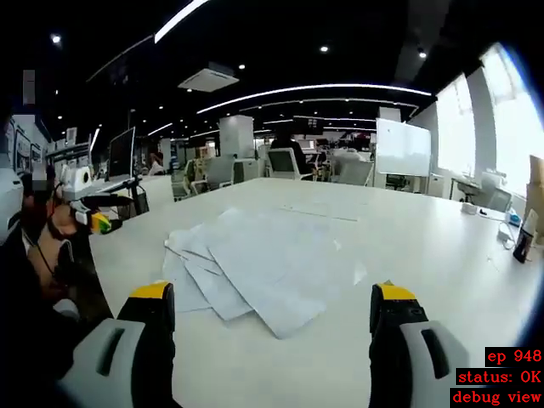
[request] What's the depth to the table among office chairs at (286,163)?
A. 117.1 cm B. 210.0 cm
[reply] B
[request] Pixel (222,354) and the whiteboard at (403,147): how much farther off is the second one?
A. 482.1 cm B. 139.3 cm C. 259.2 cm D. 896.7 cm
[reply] B
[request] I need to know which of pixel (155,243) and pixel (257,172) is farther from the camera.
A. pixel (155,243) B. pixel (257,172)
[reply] B
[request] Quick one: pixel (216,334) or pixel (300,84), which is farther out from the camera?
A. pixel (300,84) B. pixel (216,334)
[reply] A
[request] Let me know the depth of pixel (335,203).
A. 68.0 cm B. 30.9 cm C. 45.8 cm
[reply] A
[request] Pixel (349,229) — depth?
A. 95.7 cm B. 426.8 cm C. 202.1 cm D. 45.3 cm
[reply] D
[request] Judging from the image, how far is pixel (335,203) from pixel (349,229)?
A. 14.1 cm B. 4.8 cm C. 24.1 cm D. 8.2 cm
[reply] C
